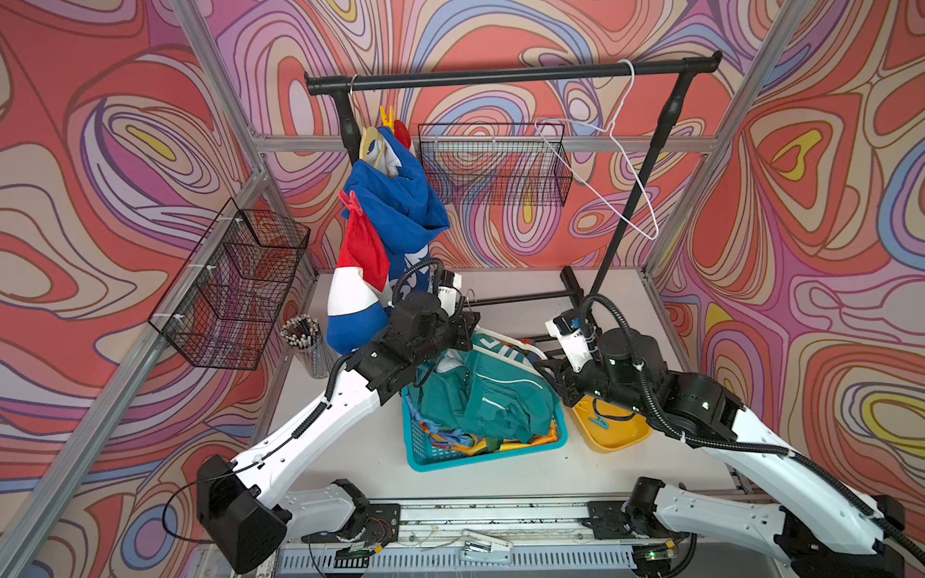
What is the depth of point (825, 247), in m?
0.649
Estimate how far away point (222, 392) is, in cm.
82.7
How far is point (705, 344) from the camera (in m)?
0.989
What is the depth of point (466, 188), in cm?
103.5
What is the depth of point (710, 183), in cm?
96.1
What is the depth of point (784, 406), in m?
0.740
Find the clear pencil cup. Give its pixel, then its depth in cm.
(300, 335), 83.9 cm
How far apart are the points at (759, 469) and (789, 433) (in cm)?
46.1
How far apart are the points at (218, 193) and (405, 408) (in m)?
0.652
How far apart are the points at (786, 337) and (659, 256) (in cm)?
52.0
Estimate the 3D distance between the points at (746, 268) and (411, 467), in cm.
88.9
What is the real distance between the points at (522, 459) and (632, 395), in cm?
35.1
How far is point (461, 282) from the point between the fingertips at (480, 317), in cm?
10.4
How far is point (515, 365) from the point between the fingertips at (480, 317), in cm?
11.9
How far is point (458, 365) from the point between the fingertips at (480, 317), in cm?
15.1
